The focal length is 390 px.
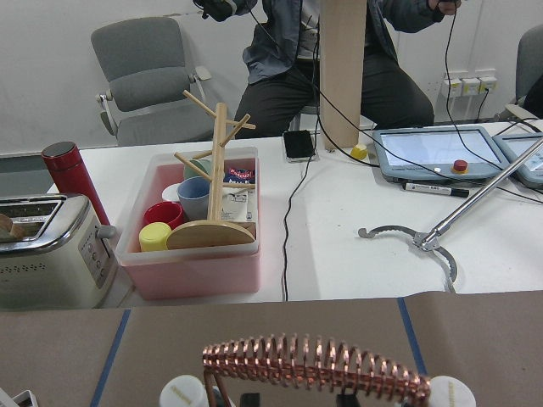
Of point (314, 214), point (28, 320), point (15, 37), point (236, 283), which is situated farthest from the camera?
point (15, 37)

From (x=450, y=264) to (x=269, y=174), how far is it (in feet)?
1.603

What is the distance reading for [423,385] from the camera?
0.182 m

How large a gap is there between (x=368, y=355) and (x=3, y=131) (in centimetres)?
289.7

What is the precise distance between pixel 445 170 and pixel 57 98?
2.246 m

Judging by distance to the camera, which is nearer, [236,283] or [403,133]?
[236,283]

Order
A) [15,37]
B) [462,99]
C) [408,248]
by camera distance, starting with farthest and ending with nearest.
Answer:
[462,99] → [15,37] → [408,248]

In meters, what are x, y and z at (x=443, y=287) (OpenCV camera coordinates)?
(0.305, 0.145, 0.703)

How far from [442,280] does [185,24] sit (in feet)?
6.276

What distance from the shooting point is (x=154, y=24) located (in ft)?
6.540

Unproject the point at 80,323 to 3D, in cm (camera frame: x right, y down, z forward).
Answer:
(-27.9, 17.2, 57.4)

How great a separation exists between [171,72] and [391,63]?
4.046 feet

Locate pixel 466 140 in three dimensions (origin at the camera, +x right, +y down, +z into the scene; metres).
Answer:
(0.505, -0.171, 1.026)

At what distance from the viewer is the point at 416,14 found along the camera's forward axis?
1.209 meters

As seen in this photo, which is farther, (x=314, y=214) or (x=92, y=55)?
(x=92, y=55)

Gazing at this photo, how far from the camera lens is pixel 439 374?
0.475 m

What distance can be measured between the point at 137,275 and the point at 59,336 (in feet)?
0.494

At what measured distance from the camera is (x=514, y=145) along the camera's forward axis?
39.69 inches

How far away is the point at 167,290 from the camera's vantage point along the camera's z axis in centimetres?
70.7

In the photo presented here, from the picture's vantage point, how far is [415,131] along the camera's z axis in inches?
42.59

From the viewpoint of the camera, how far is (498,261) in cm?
74.0

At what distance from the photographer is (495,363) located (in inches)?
18.87

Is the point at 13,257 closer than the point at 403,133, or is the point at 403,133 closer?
the point at 13,257
